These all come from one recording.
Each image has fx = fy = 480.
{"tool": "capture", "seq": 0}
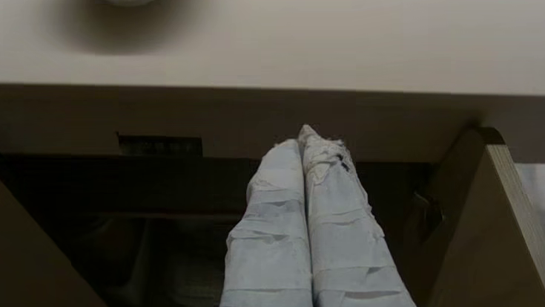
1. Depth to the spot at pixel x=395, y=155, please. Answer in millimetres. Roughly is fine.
About 395 mm.
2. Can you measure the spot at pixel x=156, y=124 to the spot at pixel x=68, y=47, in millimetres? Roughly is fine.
About 80 mm.
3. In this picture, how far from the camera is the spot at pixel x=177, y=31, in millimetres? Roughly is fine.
About 343 mm.
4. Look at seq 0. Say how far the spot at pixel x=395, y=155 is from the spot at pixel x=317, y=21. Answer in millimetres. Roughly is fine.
About 126 mm.
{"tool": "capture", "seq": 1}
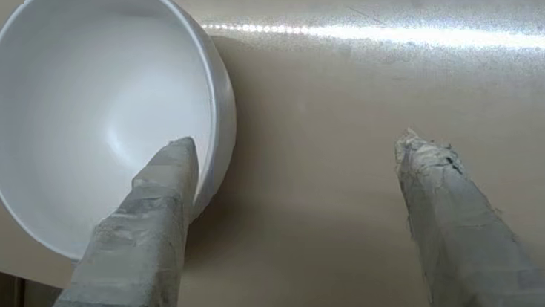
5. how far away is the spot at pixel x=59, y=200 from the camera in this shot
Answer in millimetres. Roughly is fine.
About 222 mm.
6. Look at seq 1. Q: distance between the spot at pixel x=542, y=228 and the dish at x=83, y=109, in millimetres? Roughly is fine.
About 219 mm.
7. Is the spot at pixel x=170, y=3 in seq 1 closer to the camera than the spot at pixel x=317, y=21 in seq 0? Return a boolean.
True
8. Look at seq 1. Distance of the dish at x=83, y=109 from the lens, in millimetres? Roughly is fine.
About 240 mm.
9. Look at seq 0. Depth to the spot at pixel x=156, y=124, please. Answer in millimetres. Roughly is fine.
About 358 mm.
